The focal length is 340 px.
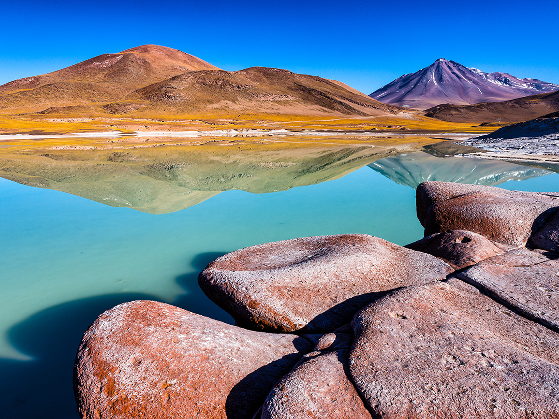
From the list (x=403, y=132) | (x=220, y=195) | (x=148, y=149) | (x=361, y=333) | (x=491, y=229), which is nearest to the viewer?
(x=361, y=333)

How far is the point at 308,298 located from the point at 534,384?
8.05ft

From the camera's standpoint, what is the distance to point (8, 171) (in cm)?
1894

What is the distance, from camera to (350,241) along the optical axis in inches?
239

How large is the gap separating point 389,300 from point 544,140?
3121 cm

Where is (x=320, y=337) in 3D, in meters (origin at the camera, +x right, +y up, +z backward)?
(0.49, -1.54, -4.09)

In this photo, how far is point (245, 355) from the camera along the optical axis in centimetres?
354

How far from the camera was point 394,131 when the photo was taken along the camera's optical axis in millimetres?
67135

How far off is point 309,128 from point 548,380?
231ft

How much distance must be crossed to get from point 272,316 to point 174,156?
23419mm

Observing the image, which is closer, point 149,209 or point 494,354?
point 494,354

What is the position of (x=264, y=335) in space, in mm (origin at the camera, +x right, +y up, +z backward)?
(-187, -1512, -4043)

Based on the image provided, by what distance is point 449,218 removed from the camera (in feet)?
24.0

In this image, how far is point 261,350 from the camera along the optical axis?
3.71 metres

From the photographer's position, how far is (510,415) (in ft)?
8.18

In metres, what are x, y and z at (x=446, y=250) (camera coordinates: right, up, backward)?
(2.85, -0.69, -5.90)

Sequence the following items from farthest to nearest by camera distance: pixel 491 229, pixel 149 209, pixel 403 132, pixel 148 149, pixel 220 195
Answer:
pixel 403 132
pixel 148 149
pixel 220 195
pixel 149 209
pixel 491 229

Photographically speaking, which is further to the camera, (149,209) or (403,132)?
(403,132)

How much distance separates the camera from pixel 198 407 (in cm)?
303

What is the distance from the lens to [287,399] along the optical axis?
269 centimetres

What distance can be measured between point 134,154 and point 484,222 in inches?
1006

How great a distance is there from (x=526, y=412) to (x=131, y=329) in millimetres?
3490

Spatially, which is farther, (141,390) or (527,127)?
(527,127)
